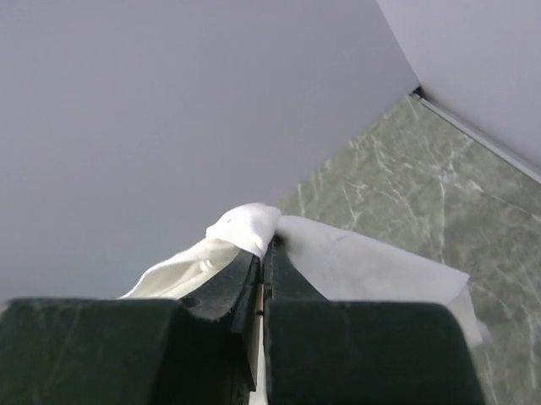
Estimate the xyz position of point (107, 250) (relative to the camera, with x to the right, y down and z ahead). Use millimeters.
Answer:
(-418, 122, 814)

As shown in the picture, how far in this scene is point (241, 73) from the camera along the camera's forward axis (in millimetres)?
632

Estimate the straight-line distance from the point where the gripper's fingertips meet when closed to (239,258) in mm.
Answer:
39

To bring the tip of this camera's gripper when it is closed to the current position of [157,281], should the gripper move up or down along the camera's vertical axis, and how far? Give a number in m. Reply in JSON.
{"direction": "down", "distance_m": 0.021}

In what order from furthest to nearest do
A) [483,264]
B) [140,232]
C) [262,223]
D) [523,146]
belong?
[140,232] > [523,146] > [483,264] > [262,223]

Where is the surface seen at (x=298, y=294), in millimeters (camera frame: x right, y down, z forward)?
(5, 23, 80)

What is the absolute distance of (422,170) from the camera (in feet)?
2.056

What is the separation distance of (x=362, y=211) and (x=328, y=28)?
0.357m

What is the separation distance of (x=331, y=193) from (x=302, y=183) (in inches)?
4.10

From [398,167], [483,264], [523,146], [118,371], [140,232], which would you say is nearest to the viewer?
[118,371]

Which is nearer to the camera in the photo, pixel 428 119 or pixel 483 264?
pixel 483 264

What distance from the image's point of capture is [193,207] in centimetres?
80.2

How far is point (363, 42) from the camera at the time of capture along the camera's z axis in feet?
2.147

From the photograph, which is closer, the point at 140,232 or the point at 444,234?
the point at 444,234

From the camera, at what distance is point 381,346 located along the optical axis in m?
0.031

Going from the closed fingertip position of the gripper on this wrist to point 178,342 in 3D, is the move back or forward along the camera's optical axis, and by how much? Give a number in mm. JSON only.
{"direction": "back", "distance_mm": 114}

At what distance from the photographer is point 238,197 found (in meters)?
0.818

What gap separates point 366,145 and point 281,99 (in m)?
0.219

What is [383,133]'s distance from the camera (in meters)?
0.737

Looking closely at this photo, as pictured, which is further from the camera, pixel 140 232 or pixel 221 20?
pixel 140 232

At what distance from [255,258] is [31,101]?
64.9 centimetres

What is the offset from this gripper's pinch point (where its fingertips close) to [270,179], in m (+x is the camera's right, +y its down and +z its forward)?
(-0.011, -0.071, 0.660)

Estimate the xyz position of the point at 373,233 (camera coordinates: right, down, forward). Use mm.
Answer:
(181, 61, 628)

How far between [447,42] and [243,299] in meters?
0.565

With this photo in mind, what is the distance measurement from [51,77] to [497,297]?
771mm

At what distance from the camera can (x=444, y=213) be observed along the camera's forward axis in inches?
22.01

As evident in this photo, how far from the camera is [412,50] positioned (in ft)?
2.097
